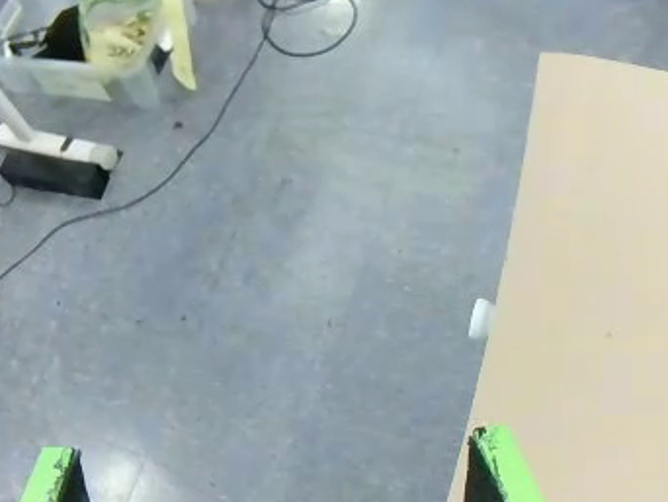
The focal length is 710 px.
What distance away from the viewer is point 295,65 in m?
1.763

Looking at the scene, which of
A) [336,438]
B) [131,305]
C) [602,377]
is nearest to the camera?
[602,377]

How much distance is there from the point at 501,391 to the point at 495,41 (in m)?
1.433

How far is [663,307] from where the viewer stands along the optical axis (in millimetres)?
437

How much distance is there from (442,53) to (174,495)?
3.933 feet

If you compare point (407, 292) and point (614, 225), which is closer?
point (614, 225)

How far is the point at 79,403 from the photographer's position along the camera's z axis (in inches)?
58.02

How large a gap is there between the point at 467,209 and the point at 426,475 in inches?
22.54

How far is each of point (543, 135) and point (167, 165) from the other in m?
1.333

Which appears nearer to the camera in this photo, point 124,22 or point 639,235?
point 639,235

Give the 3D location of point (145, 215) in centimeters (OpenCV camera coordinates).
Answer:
(-44.9, -8.3, 165.1)

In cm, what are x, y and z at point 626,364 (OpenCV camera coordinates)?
(18.7, 7.3, 42.6)

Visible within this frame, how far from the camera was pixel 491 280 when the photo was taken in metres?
1.453

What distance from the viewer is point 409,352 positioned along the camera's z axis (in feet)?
4.651

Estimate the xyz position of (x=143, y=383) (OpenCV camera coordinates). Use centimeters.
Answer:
(-40.7, 28.8, 147.2)

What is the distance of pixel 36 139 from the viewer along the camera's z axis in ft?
5.785

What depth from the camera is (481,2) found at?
1756 mm

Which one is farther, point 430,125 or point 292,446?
point 430,125

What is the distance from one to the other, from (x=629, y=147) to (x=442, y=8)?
139.6 centimetres

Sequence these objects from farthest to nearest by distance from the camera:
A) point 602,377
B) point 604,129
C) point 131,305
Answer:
point 131,305, point 604,129, point 602,377

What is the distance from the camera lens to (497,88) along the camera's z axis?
163.5 cm

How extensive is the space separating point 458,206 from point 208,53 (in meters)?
0.801

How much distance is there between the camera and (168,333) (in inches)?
59.63
